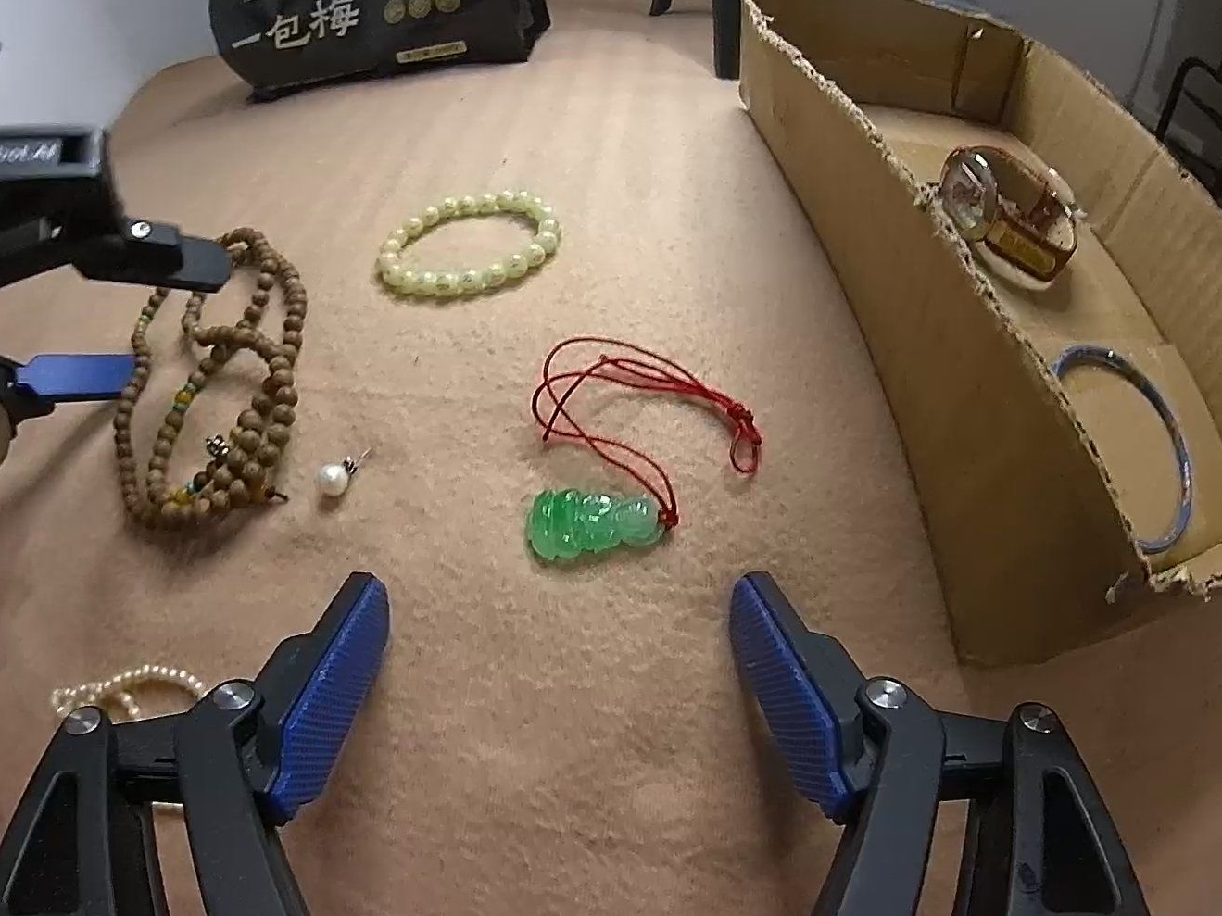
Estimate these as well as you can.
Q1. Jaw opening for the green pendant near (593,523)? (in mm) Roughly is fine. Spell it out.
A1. sixteen millimetres

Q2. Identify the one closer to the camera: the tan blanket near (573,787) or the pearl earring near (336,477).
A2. the tan blanket

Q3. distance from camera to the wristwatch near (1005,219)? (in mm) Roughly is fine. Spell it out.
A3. one hundred thirty-eight millimetres

